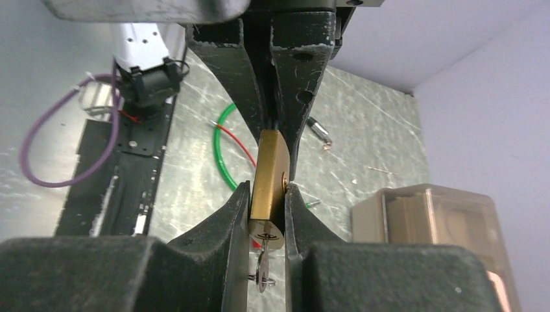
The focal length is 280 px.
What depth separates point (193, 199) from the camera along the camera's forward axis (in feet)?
1.70

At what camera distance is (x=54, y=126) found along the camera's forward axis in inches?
18.11

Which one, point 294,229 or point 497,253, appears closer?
point 294,229

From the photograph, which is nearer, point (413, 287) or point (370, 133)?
point (413, 287)

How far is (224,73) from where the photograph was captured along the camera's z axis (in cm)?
11.8

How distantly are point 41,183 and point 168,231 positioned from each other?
19.9 cm

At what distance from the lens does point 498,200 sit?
0.64m

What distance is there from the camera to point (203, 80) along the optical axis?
60.8cm

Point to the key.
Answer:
(263,272)

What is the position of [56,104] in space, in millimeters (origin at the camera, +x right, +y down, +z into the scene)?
(-377, -85, 468)

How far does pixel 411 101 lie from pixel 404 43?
20.9 cm

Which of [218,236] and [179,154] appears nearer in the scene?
[218,236]

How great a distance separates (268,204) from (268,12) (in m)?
0.07

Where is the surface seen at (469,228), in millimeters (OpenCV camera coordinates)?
(329, 128, 484)

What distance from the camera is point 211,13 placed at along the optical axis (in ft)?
0.18

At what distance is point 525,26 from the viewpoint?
657mm

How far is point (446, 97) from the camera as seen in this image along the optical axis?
81.0 cm

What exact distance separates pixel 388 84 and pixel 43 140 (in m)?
0.89
